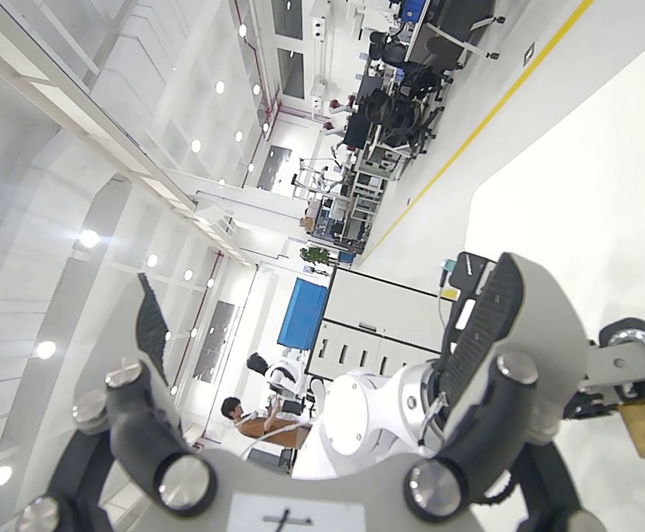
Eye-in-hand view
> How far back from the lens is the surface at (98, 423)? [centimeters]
Its depth is about 8.5 centimeters.
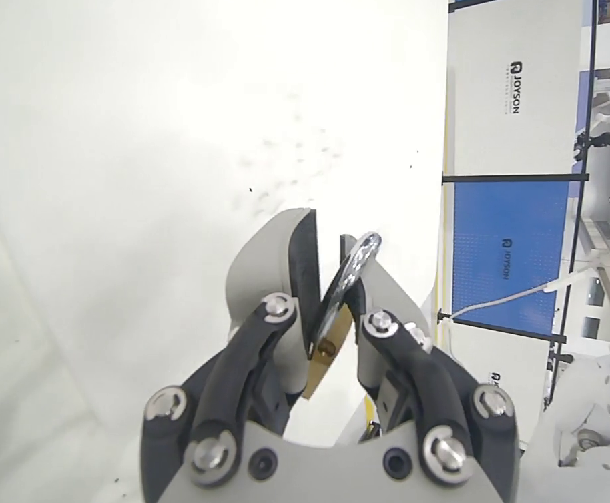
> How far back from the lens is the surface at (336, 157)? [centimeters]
Its depth is about 25.0 centimeters.
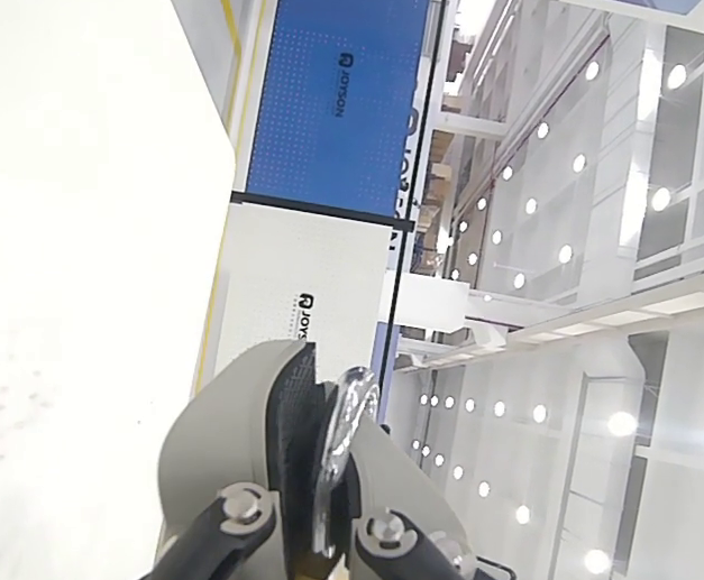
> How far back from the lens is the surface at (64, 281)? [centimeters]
Its depth is about 31.9 centimeters.
